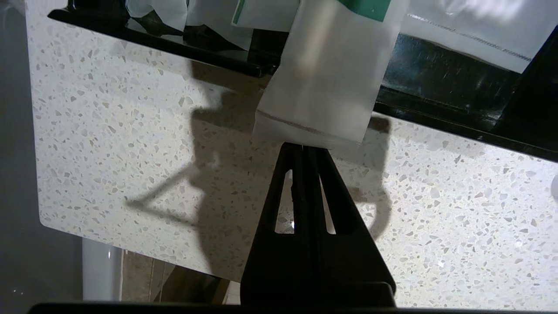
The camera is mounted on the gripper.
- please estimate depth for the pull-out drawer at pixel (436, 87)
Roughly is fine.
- 14 cm
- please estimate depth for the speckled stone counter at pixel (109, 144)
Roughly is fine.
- 19 cm
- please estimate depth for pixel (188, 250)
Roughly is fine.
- 21 cm
